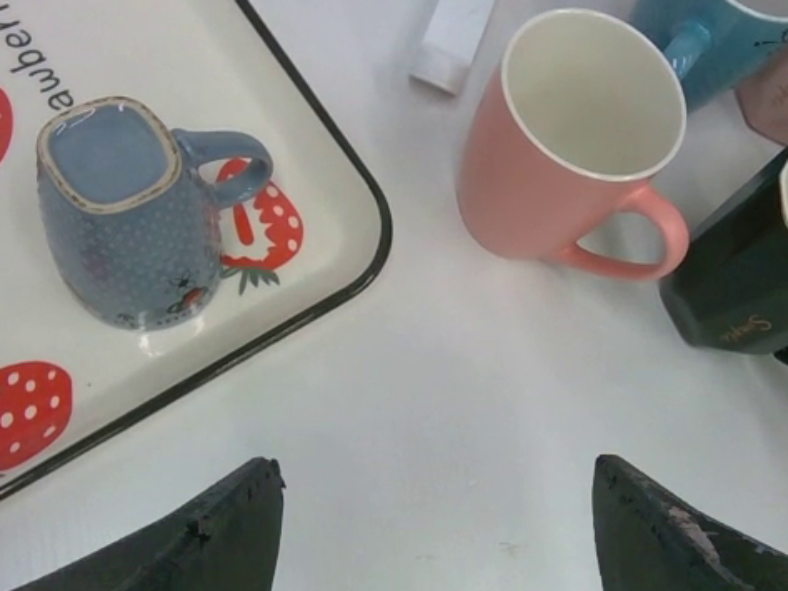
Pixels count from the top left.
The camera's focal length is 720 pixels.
**left or right: which way does the blue mug at (130, 207) go to reach the dark pink handle at (647, 200)?**
right

**What horizontal direction, left or right, takes the blue mug at (130, 207) to the glossy ceramic pink mug at (582, 112) in this picture?**
right

**I need to know whether the blue mug at (130, 207) is narrow enough for fingers that open to 10cm. Is it? Write 1 for yes and 0 for no.**
1

**Direction in the image for moving the blue mug at (130, 207) to the glossy ceramic pink mug at (582, 112)? Answer up or down.**
up

